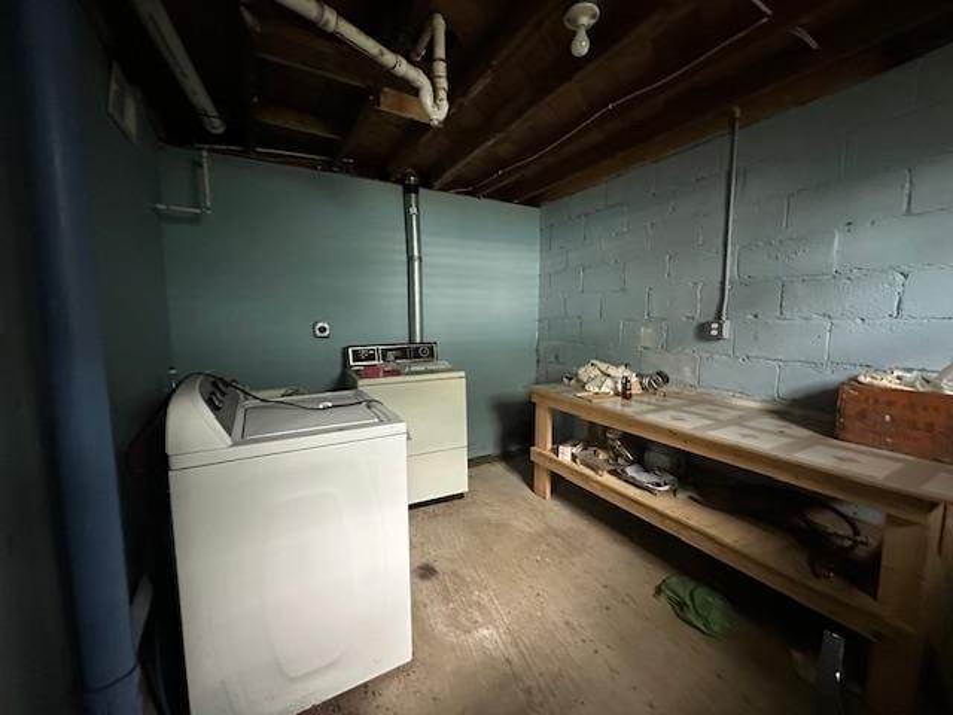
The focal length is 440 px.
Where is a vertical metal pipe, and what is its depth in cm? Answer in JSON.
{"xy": [730, 213], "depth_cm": 161.1}
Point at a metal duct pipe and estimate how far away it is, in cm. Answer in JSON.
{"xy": [413, 255], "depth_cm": 218.9}
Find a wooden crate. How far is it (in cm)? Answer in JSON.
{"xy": [897, 420], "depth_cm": 110.3}
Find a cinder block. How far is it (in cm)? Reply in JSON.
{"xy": [843, 297], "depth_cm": 135.8}
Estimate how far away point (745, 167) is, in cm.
156.9
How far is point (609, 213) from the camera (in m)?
2.103
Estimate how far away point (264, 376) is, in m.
1.958
